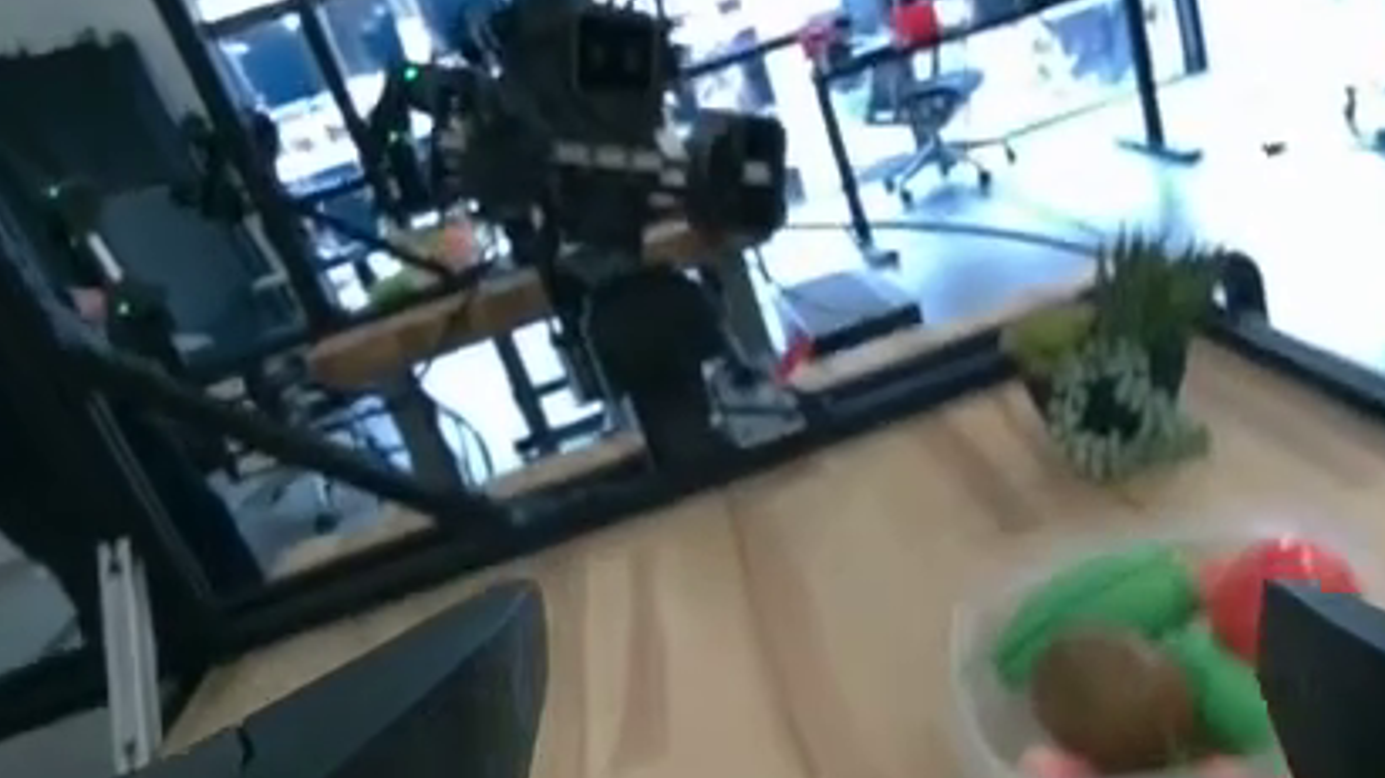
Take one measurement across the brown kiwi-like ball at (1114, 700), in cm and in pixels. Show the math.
Real span ≈ 5.7 cm
Edge pixels: (1032, 700), (1194, 700)
Apparent span = 1194 − 1032 = 162 px
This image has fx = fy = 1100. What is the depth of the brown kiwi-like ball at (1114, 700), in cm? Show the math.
Distance = focal length × real span ÷ apparent span = 1100 × 5.7 ÷ 162 = 38.7 cm
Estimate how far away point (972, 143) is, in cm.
500.5
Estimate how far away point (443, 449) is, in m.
1.836
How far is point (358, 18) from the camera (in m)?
4.585
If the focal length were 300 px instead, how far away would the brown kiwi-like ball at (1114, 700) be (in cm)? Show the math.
Distance = focal length × real span ÷ apparent span = 300 × 5.7 ÷ 162 = 10.6 cm
